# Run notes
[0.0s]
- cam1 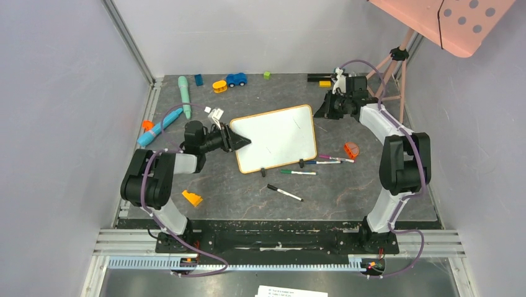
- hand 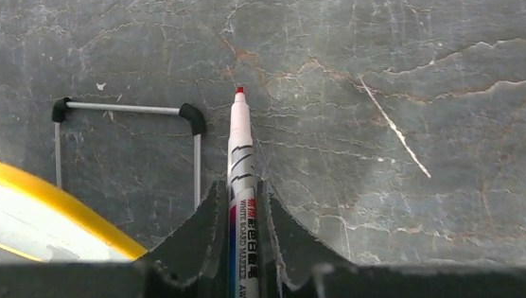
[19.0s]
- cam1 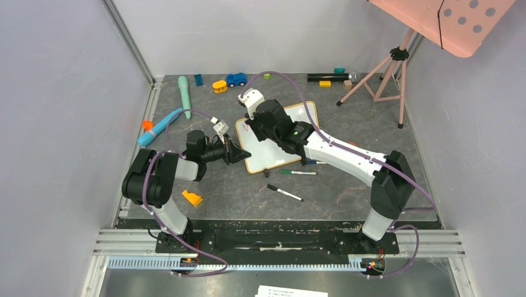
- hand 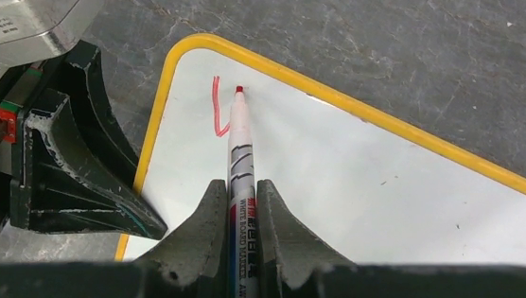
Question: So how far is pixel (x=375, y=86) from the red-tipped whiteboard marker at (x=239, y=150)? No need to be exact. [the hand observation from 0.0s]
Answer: roughly 0.12 metres

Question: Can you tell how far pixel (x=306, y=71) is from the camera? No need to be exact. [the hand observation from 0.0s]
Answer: roughly 0.25 metres

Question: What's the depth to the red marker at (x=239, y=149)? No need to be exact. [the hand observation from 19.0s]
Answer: roughly 0.15 metres

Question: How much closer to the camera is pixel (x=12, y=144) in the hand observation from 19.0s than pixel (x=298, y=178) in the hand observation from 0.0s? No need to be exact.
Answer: 0.09 metres

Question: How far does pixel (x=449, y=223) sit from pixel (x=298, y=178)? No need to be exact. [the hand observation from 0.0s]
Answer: roughly 0.09 metres

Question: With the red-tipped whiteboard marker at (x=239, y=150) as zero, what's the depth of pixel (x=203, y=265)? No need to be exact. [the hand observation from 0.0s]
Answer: roughly -0.08 metres

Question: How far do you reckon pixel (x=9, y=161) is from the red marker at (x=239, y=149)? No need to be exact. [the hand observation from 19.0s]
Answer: roughly 0.12 metres

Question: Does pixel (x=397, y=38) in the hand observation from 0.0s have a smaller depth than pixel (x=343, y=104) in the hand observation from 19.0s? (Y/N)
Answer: N

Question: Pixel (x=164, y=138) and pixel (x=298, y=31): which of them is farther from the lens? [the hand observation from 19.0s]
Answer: pixel (x=298, y=31)

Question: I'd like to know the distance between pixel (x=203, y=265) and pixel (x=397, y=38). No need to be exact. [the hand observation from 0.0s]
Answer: roughly 0.19 metres

